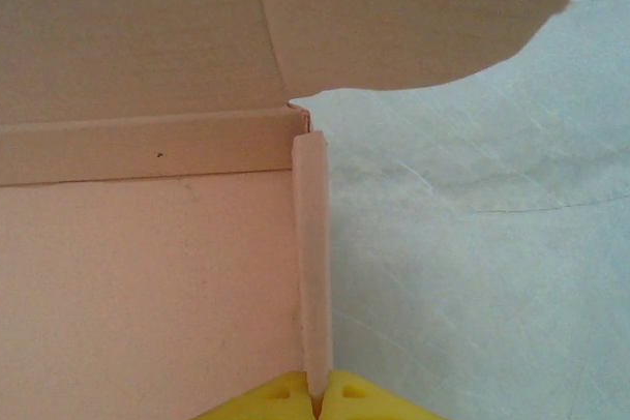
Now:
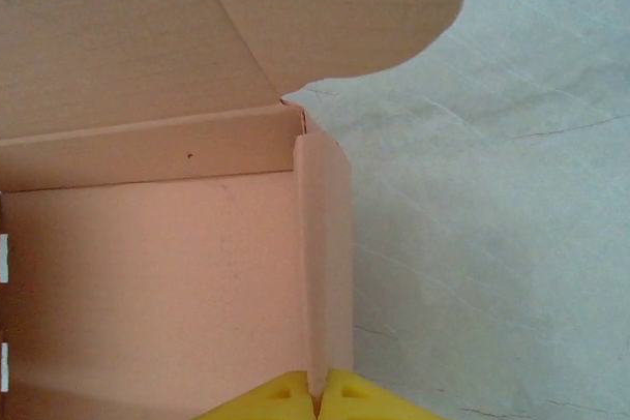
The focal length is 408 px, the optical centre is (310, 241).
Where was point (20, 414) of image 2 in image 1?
out of view
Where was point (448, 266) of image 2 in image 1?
[410, 331]
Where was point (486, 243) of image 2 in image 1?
[448, 311]
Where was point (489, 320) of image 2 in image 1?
[447, 388]
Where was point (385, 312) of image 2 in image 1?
hidden
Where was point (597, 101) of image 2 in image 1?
[552, 189]
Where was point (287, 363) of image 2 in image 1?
out of view
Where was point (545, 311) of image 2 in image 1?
[499, 383]
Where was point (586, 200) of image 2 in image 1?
[539, 278]
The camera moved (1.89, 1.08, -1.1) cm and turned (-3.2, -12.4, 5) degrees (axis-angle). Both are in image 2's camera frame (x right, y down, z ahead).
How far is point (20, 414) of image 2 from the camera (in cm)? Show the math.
Match in image 1: out of view, so can't triangulate
Depth ≈ 16.1 cm
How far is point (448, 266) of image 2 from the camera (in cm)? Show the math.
Match in image 1: (410, 331)
Lens distortion: small
With the camera's turn undone = (410, 331) rotated by (3.2, 12.4, -5) degrees = (516, 300)
Disparity in x = 516 - 448 = 68 px
Pixels from centre = 516 - 310 = 206 px
Depth = (focal length · move right - pixels from centre · move ahead) / disparity = (408 · 1.89 - 206 · (-1.1)) / 68 = (771.12 - (-226.6)) / 68 = 997.72 / 68 = 14.7 cm
